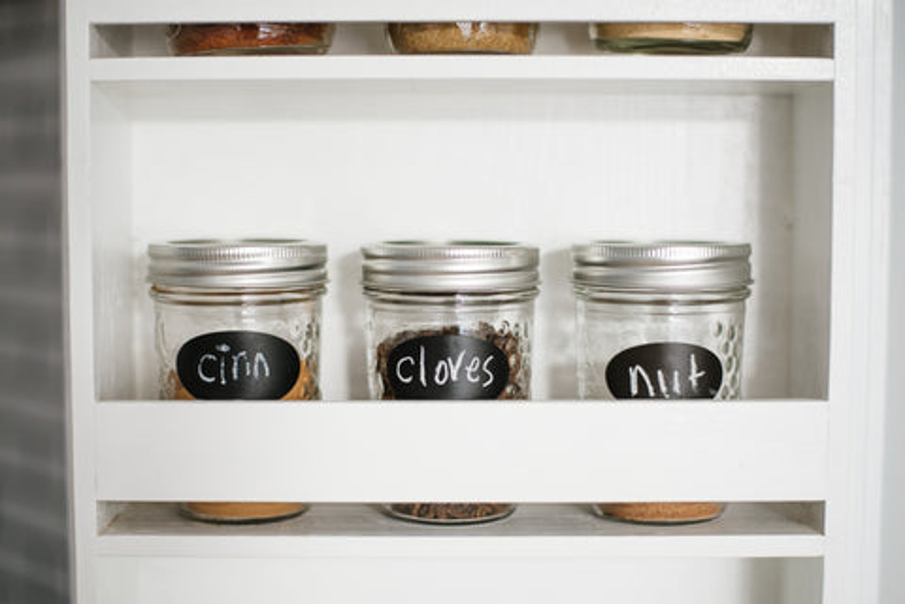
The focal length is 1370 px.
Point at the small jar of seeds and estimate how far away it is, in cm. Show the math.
Pixel: (449, 333)
Opposite edges: (449, 242), (449, 521)
Size in the image = 521 - 242 = 279 px
Actual size ≈ 10.8 cm
Distance from the camera = focal length · actual size / size in the image = 1370 · 10.8 / 279 = 53.0 cm
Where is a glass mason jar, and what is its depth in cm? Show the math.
Pixel: (238, 331)
Opposite edges: (234, 240), (246, 520)
Size in the image = √((246 - 234)² + (520 - 240)²) = 280 px
Actual size ≈ 10.8 cm
Distance from the camera = focal length · actual size / size in the image = 1370 · 10.8 / 280 = 52.8 cm
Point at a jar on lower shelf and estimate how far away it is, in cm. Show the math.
Pixel: (660, 335)
Opposite edges: (658, 521), (662, 242)
Size in the image = √((662 - 658)² + (521 - 242)²) = 279 px
Actual size ≈ 10.8 cm
Distance from the camera = focal length · actual size / size in the image = 1370 · 10.8 / 279 = 53.0 cm
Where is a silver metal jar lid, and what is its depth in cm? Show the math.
Pixel: (662, 267)
Opposite edges: (574, 265), (749, 267)
Size in the image = √((749 - 574)² + (267 - 265)²) = 175 px
Actual size ≈ 6.7 cm
Distance from the camera = focal length · actual size / size in the image = 1370 · 6.7 / 175 = 52.5 cm
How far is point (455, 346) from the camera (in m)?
0.51
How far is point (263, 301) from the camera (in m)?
0.53
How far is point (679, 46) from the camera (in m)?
0.52
